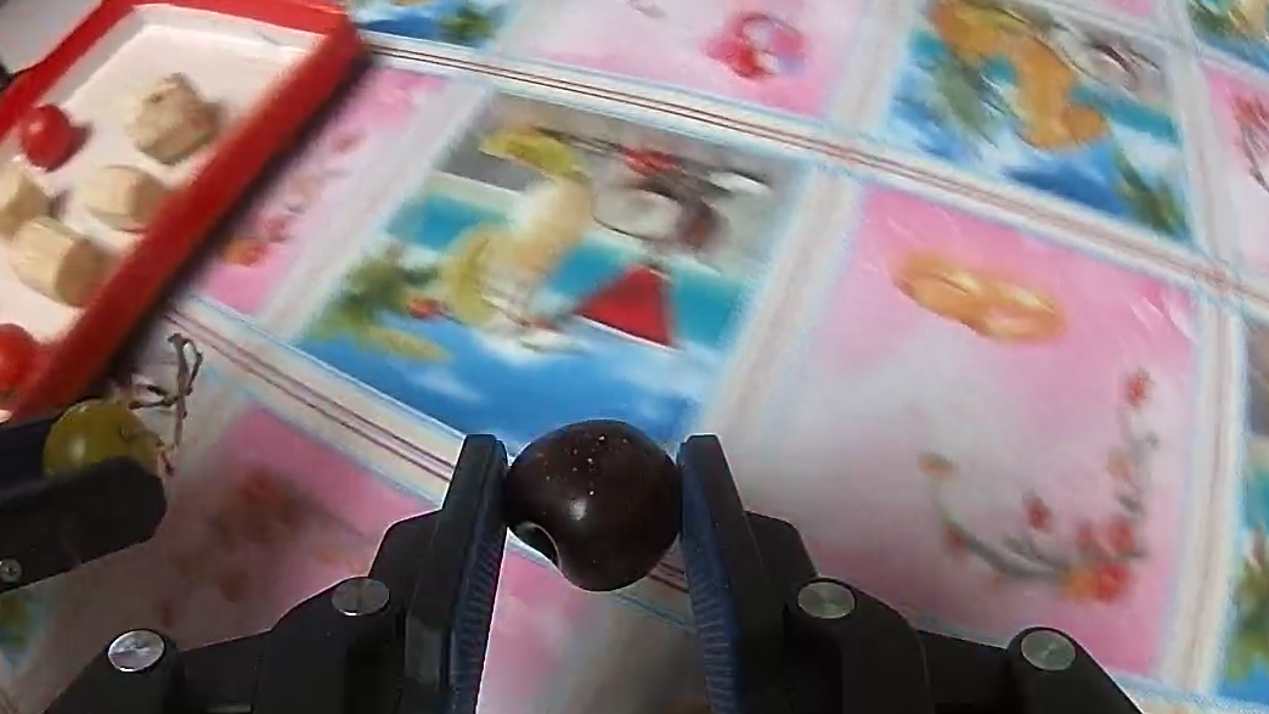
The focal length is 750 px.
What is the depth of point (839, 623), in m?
0.07
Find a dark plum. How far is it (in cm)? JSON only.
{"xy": [598, 498], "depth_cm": 10.4}
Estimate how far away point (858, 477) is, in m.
0.17
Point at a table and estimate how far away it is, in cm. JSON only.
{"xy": [1013, 206], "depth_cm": 21.3}
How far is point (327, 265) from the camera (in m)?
0.24
